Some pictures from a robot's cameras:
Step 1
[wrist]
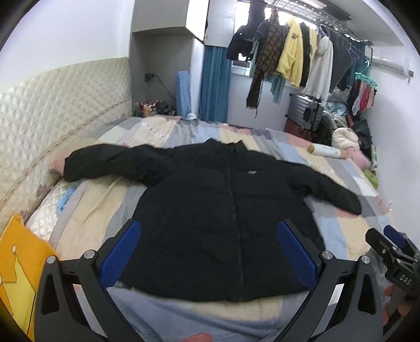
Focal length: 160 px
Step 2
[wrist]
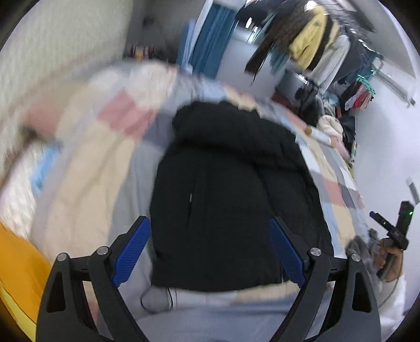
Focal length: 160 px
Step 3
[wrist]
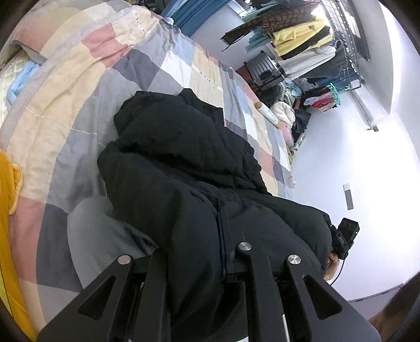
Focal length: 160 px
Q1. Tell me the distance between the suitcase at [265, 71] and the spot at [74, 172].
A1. The Euclidean distance from the suitcase at [265, 71] to the spot at [74, 172] measures 226.4 centimeters.

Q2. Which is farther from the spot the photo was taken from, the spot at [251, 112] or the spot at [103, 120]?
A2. Comparing the spot at [251, 112] with the spot at [103, 120], the object at greater depth is the spot at [251, 112].

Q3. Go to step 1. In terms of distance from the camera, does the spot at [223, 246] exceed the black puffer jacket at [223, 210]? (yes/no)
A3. no

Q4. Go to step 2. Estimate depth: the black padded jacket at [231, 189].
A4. The black padded jacket at [231, 189] has a depth from the camera of 39.3 centimeters.

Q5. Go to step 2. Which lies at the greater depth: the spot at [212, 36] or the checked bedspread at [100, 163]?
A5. From the camera's viewpoint, the farther of the spot at [212, 36] and the checked bedspread at [100, 163] is the spot at [212, 36].

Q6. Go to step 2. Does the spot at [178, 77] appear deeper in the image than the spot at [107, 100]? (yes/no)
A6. yes

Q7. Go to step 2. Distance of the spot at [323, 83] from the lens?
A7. From where the picture was taken, the spot at [323, 83] is about 108.2 centimeters away.

